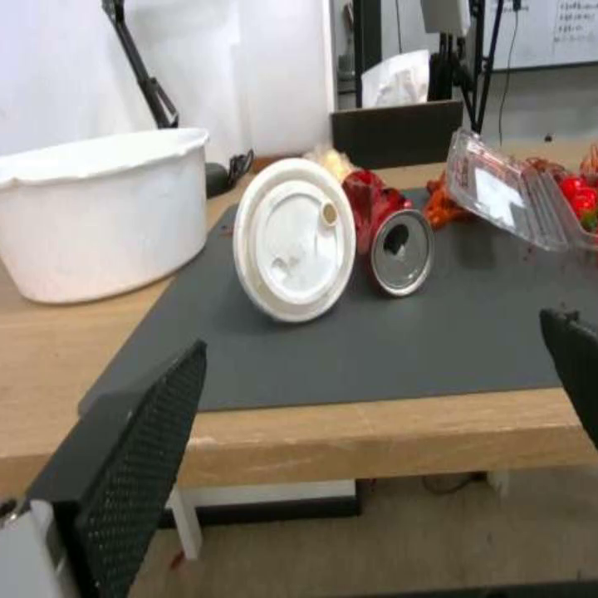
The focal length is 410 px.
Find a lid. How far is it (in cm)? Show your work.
Position in the image: (294, 239)
Edge pixels: (233, 240), (355, 240)
Apparent size = 355 - 233 = 122 px
Physical size ≈ 8.6 cm
Distance from the camera = focal length · physical size / apparent size = 410 · 8.6 / 122 = 28.9 cm
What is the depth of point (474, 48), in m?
1.963
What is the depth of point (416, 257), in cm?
32.2
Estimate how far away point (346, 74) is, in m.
1.758
